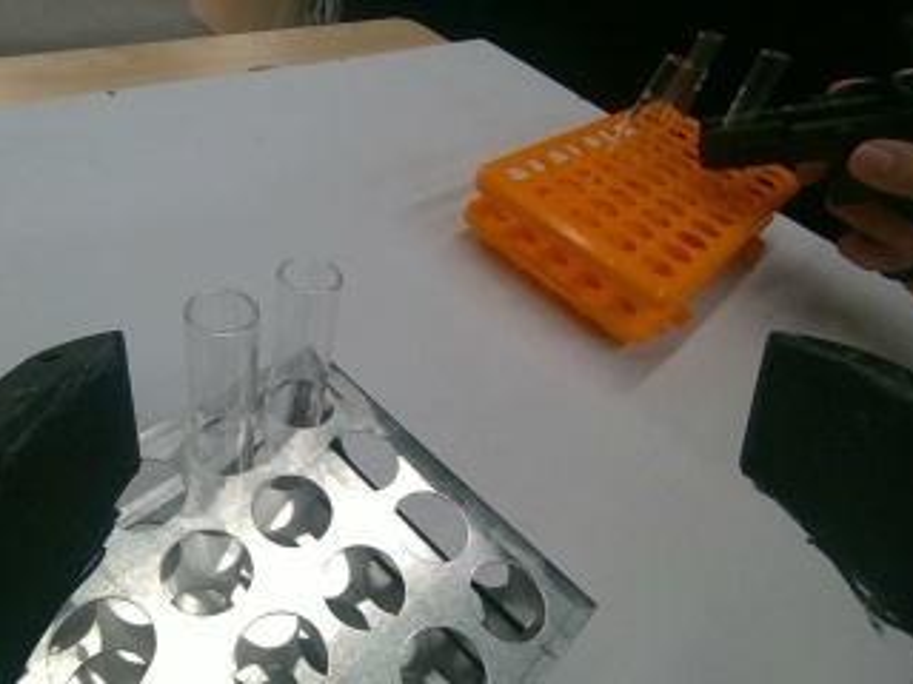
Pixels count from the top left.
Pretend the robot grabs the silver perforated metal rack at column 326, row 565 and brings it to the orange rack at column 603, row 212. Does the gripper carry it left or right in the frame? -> Right.
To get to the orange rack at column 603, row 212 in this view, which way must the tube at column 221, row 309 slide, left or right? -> Right.
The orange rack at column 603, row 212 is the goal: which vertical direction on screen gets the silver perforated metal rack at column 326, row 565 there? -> Up.
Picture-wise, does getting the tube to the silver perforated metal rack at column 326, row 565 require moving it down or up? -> Down.
